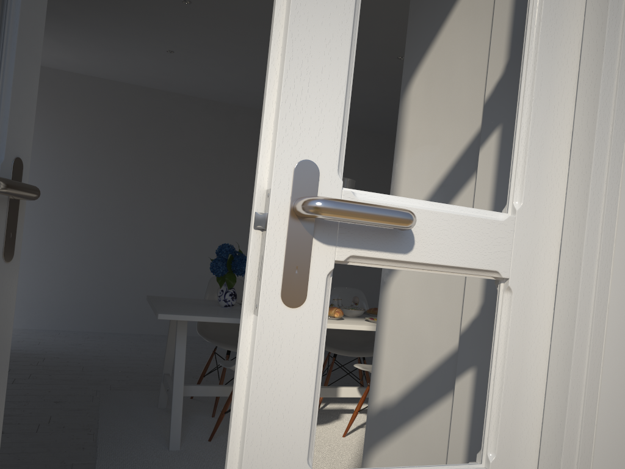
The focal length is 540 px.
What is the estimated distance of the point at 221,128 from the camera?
5.92 metres

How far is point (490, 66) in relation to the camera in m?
1.32

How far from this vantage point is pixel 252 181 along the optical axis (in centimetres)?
606

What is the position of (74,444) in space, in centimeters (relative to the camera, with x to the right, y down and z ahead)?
(-112, 89, 255)

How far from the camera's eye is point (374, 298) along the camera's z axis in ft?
21.8

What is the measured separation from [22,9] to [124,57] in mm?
4046

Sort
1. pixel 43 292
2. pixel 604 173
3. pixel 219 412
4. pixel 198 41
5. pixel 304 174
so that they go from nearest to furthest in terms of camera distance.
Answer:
pixel 304 174 < pixel 604 173 < pixel 219 412 < pixel 198 41 < pixel 43 292

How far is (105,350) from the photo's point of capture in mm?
4687

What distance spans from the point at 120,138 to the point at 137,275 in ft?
4.65

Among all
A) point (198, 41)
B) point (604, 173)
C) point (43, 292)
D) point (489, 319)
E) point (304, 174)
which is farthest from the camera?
point (43, 292)

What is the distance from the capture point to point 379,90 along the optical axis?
4.94m

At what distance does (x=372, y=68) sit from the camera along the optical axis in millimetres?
4402

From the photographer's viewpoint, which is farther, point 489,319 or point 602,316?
point 489,319

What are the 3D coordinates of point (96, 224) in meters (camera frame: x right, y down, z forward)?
(-2.20, -0.32, 5.51)

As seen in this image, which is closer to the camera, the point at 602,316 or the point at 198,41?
the point at 602,316

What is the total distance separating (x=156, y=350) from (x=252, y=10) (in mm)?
3015

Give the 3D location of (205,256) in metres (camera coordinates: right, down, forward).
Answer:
(-1.17, 0.01, 5.91)

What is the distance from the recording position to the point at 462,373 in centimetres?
130

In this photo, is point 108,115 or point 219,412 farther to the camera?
point 108,115

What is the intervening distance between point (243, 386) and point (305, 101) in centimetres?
43

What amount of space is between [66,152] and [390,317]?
4705 millimetres

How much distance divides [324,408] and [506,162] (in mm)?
2675

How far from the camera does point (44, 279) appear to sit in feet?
17.6
